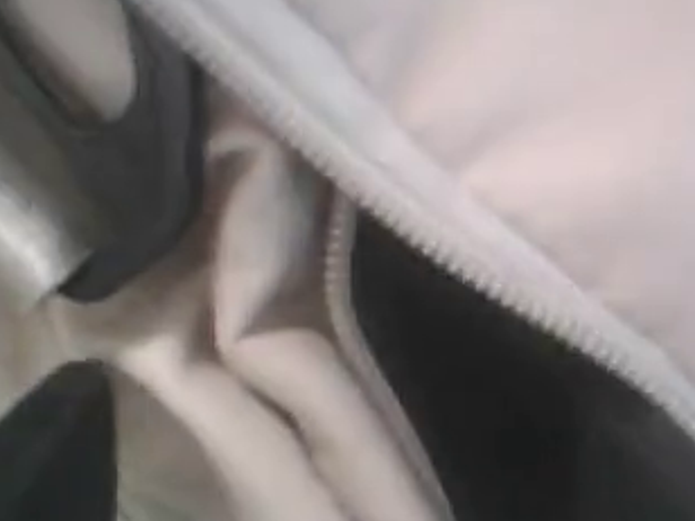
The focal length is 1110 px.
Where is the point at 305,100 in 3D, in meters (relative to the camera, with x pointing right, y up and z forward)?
(-0.003, 0.013, 0.091)

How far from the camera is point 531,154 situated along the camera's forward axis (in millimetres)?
103

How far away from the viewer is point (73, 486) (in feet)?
0.337

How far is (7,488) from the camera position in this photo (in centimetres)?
9.1

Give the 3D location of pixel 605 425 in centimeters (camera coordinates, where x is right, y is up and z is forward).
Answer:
(2.5, -1.6, 11.1)

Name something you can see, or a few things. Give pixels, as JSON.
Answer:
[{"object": "zipper", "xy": [380, 215]}]

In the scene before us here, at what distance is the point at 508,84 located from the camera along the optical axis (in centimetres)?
10.1

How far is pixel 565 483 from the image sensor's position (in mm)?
122

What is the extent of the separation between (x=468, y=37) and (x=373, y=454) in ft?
0.140

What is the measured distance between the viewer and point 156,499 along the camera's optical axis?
13.4cm

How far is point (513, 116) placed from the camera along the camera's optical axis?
4.01 inches

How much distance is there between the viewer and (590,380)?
114mm
